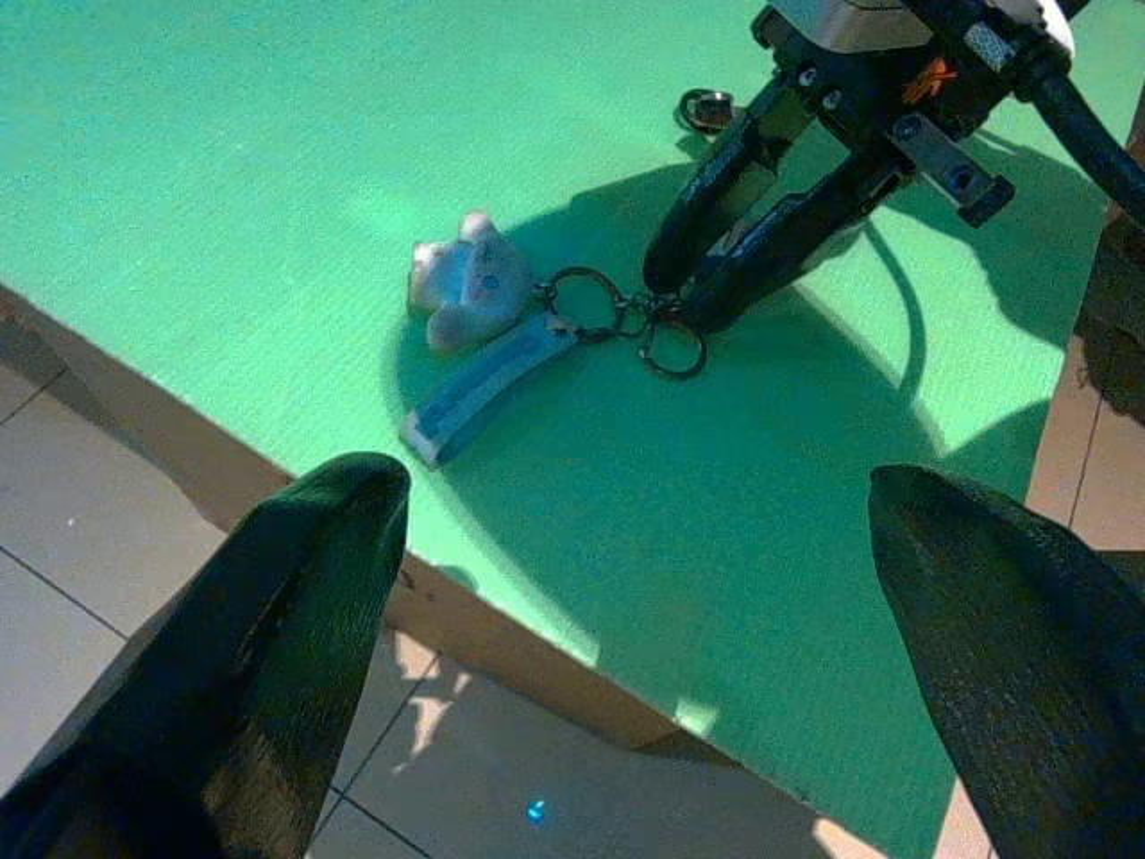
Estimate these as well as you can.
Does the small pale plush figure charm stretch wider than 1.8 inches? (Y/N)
N
